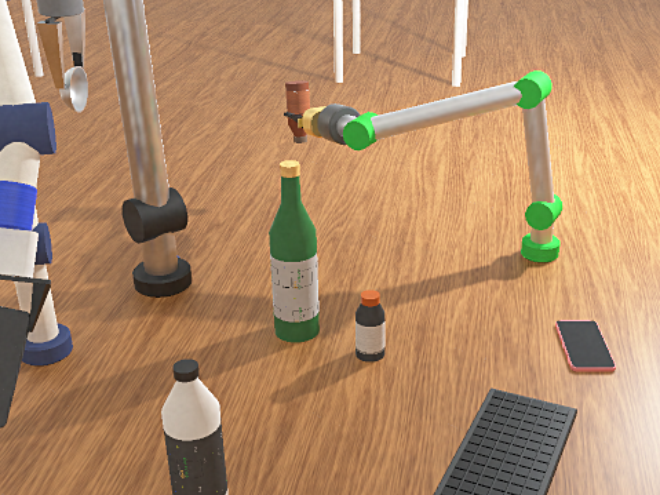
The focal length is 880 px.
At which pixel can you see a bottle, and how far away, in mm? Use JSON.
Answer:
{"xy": [294, 262], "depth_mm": 1389}

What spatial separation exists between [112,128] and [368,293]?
1351 millimetres

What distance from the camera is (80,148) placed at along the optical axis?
92.02 inches

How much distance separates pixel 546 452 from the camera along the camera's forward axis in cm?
116.1

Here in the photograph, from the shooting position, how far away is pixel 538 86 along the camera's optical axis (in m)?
1.559

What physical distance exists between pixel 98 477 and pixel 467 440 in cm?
50.0

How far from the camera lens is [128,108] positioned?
1.474 m

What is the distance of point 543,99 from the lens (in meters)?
1.592

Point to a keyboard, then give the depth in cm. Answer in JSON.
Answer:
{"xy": [502, 472], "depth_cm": 112.9}

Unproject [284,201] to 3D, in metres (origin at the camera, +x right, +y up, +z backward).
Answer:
(-0.071, 0.071, -1.371)

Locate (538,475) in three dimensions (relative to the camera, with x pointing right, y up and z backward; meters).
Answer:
(0.270, -0.295, -1.122)

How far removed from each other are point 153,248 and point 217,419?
1.946ft

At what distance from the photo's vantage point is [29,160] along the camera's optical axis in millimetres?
1097

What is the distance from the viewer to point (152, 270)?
1.602 metres

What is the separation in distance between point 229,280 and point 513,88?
63.0 centimetres

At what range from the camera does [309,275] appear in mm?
1409
